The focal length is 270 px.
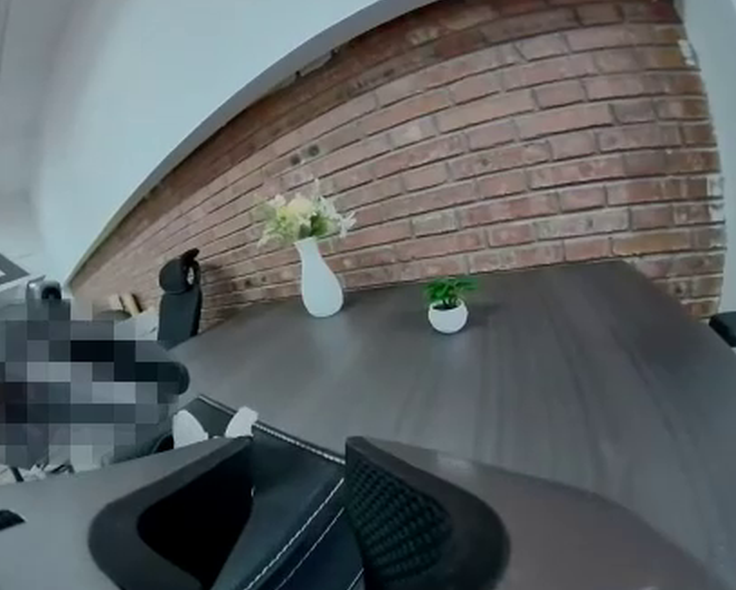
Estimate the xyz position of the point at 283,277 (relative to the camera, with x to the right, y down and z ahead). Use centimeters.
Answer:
(-30.4, -6.4, 95.0)

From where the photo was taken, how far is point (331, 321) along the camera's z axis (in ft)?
2.126

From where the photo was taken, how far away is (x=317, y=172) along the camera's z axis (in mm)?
768

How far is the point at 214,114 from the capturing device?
670 mm

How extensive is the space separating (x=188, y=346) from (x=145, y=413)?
0.719 metres

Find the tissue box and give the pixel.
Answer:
(277, 560)

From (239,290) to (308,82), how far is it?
81.3 centimetres

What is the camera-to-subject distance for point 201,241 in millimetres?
1043

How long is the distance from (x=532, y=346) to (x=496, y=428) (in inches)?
6.39

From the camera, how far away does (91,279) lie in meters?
1.832

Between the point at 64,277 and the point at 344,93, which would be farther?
the point at 64,277

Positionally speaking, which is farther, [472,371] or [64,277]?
[64,277]

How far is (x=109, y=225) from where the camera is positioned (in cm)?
115.0

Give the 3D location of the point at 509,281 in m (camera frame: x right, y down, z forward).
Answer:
(0.321, -0.031, 0.614)

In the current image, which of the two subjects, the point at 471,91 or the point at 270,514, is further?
the point at 471,91

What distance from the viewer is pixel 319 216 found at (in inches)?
24.00

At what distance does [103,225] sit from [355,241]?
156.3cm

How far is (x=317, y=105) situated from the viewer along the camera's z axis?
690 millimetres
